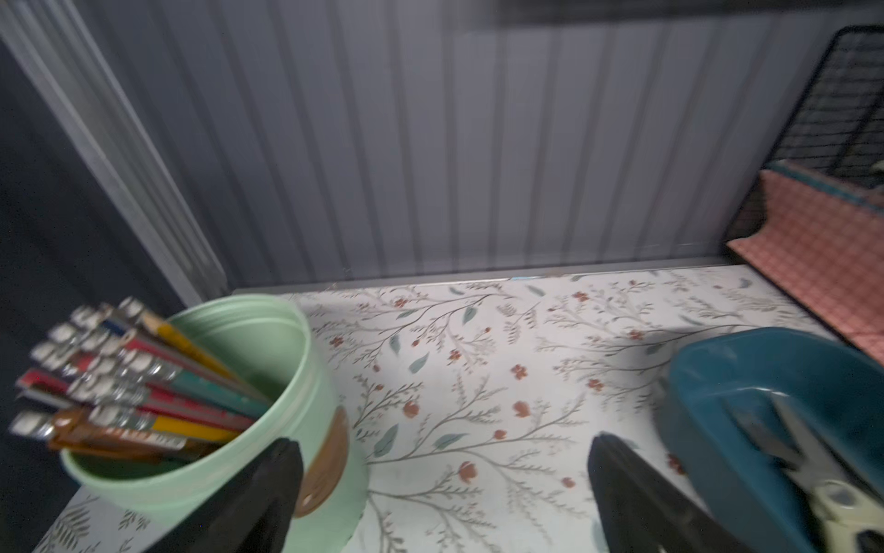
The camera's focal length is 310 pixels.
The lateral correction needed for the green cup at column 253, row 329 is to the left.
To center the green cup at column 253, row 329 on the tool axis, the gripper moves 12.8 centimeters left and 3.7 centimeters down.
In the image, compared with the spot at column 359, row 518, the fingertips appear higher.
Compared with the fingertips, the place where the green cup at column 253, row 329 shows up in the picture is higher.
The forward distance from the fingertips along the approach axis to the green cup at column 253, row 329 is 11.0 centimeters.
